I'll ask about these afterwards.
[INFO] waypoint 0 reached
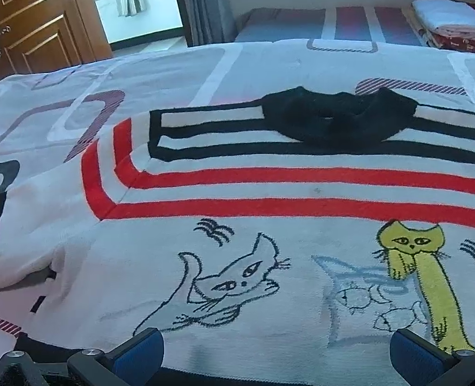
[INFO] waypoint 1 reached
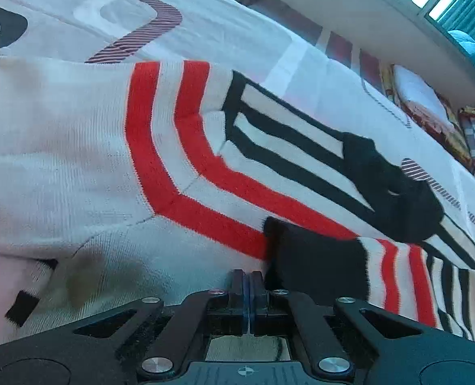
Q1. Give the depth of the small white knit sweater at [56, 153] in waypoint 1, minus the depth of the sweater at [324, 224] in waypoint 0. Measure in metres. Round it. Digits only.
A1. -0.08

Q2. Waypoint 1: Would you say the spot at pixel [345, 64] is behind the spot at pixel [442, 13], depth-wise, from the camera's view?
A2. No.

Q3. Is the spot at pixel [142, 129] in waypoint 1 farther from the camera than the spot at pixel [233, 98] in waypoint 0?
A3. No.

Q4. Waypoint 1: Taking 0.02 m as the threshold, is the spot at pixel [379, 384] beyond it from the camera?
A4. Yes.

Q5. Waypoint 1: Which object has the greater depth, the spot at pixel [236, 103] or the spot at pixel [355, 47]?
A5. spot at pixel [355, 47]

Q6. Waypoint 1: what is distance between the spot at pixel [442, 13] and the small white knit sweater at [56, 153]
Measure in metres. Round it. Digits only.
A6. 3.43

